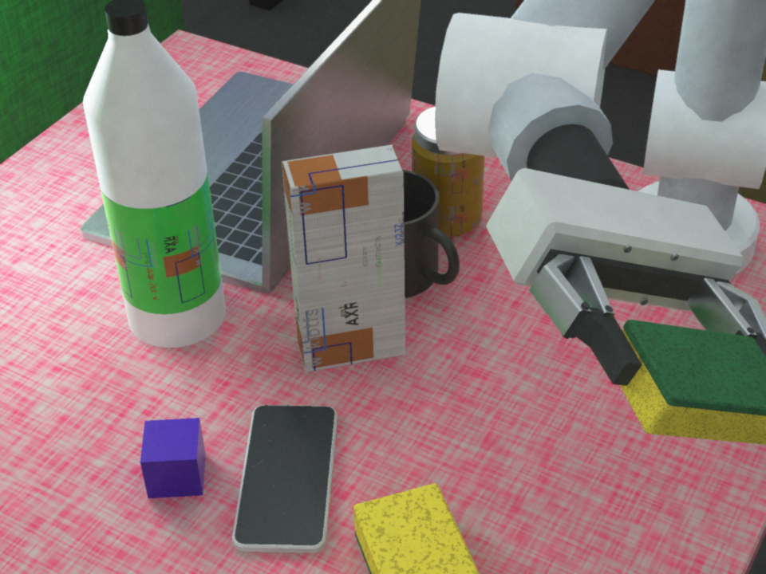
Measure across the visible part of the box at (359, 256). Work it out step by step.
Physical size ≈ 9.3 cm
Edge pixels: (290, 263), (404, 253)
Size in pixels = √((404 - 290)² + (263 - 253)²) = 114 px
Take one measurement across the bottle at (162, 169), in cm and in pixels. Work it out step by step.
Physical size ≈ 8.6 cm
Edge pixels: (100, 182), (205, 161)
Size in pixels = √((205 - 100)² + (182 - 161)²) = 107 px
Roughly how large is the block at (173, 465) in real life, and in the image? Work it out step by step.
Physical size ≈ 5.9 cm
Edge pixels: (171, 420), (175, 496)
Size in pixels = √((175 - 171)² + (496 - 420)²) = 76 px
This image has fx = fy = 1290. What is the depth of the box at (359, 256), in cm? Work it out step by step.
Distance = focal length × physical size / size in pixels = 1290 × 9.3 / 114 = 105.2 cm
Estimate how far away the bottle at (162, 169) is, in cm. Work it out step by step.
Distance = focal length × physical size / size in pixels = 1290 × 8.6 / 107 = 103.7 cm
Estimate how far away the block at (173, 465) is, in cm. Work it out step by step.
Distance = focal length × physical size / size in pixels = 1290 × 5.9 / 76 = 100.1 cm
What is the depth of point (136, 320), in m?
1.127
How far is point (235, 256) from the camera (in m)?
1.206
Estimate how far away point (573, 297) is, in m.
0.671
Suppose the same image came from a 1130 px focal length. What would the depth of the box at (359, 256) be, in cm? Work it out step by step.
Distance = focal length × physical size / size in pixels = 1130 × 9.3 / 114 = 92.2 cm
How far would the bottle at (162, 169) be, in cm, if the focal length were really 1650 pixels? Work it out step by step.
Distance = focal length × physical size / size in pixels = 1650 × 8.6 / 107 = 132.6 cm
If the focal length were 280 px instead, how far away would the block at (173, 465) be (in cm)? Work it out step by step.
Distance = focal length × physical size / size in pixels = 280 × 5.9 / 76 = 21.7 cm
